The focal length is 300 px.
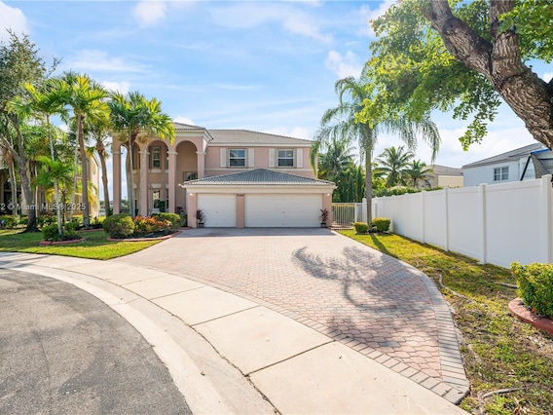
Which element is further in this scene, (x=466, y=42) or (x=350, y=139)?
(x=350, y=139)

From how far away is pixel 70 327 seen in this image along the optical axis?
459cm

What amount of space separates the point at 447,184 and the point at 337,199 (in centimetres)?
2201

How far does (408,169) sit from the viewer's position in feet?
124

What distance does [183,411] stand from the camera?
2.73 meters

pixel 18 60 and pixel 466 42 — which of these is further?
pixel 18 60

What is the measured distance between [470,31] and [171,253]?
10.6m

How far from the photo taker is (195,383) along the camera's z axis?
3184 mm

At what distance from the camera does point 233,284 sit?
680cm

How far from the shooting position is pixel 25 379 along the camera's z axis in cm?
323

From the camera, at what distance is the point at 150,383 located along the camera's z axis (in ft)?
10.4

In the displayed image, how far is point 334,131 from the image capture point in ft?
57.3

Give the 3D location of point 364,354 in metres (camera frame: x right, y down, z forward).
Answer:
(1.07, 1.79, 3.64)

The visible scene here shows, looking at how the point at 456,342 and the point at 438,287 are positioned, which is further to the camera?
the point at 438,287

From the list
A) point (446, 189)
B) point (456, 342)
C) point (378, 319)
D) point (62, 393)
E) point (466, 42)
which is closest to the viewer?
point (62, 393)

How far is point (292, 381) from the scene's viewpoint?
314 centimetres

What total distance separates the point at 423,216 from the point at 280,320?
1066 centimetres

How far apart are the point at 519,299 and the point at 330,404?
175 inches

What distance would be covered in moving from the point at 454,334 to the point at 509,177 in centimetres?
2685

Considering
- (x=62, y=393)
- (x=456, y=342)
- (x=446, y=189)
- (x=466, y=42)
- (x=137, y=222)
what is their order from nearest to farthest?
(x=62, y=393)
(x=456, y=342)
(x=466, y=42)
(x=446, y=189)
(x=137, y=222)

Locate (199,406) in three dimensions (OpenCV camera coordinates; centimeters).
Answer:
(-73, 188, 281)

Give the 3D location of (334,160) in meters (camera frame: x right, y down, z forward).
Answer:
(6.78, -5.53, 34.94)

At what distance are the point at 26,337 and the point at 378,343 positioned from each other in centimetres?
496
